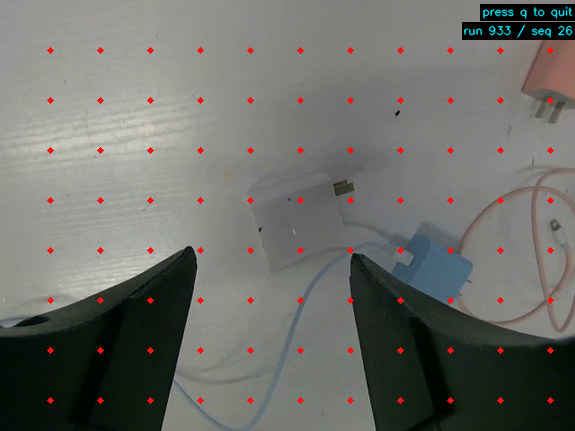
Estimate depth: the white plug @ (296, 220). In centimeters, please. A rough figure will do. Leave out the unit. 23
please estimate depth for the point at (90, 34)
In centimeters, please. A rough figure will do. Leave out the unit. 21
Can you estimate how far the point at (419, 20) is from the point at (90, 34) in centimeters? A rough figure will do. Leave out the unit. 21
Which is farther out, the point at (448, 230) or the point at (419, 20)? point at (448, 230)
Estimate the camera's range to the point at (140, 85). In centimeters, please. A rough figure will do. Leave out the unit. 22
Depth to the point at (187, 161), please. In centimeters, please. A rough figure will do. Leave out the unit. 24
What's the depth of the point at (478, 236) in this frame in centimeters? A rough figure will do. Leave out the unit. 29
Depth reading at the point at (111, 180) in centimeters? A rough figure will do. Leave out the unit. 23
